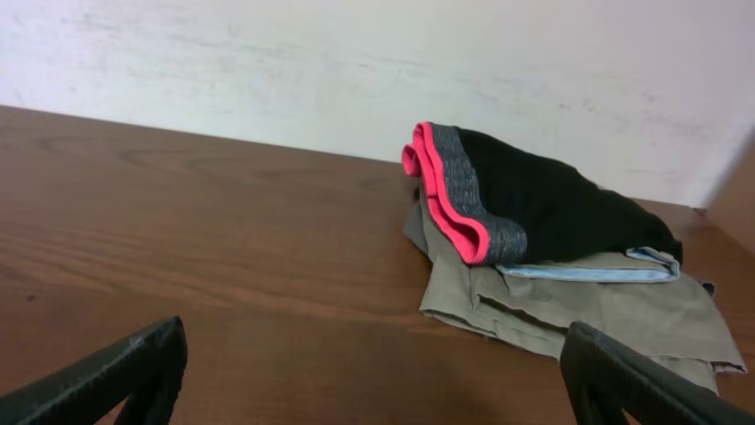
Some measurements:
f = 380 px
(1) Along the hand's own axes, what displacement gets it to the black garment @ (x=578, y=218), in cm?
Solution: Right 20.0cm / down 9.2cm / forward 26.8cm.
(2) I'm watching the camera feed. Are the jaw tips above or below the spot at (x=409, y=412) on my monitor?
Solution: Above.
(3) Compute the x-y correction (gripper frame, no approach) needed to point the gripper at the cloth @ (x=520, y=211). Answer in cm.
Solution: Right 14.1cm / down 8.5cm.
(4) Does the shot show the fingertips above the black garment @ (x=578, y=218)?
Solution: No.
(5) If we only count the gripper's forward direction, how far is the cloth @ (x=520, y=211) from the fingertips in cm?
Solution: 26.9cm.
